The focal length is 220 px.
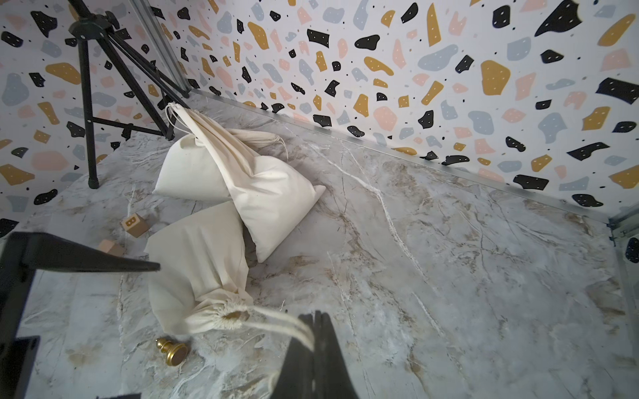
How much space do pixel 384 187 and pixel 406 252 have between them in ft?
0.46

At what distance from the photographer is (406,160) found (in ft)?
1.82

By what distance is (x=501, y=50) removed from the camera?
352 mm

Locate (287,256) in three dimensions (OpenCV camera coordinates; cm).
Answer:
(-5.2, 10.3, 42.3)

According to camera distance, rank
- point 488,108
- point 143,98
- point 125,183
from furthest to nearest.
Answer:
point 125,183
point 143,98
point 488,108

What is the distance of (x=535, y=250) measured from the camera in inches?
15.83

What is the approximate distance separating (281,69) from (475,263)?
0.58 m

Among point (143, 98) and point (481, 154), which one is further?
point (143, 98)

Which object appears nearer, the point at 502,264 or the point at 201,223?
the point at 201,223

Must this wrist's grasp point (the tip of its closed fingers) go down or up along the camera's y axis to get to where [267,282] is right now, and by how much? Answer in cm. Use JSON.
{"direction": "down", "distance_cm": 8.9}

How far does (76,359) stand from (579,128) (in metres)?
0.89

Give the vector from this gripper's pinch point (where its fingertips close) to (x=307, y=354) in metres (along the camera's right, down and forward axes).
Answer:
(-0.003, -0.004, -0.024)

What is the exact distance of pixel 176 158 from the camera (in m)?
0.43

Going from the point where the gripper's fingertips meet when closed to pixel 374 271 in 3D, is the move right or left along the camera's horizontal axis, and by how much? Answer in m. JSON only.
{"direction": "right", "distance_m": 0.107}

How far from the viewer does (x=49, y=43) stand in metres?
0.51

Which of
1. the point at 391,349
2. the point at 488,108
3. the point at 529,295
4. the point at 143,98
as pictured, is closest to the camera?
the point at 391,349

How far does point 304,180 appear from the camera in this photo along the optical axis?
0.43 m

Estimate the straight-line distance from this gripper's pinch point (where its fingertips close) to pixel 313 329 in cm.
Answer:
29.7

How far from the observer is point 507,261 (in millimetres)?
394

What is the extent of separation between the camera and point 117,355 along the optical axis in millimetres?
352

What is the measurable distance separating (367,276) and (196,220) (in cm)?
29.7

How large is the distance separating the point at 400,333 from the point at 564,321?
0.822 feet

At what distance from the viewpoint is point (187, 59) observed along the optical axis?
701mm

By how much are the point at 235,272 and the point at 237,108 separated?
0.50 meters

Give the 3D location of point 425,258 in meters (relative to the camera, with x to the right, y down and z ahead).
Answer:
(0.201, 0.103, 0.405)

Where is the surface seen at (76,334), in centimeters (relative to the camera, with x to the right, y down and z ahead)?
(-39.6, 21.2, 37.1)

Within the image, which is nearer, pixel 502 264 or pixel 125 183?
pixel 502 264
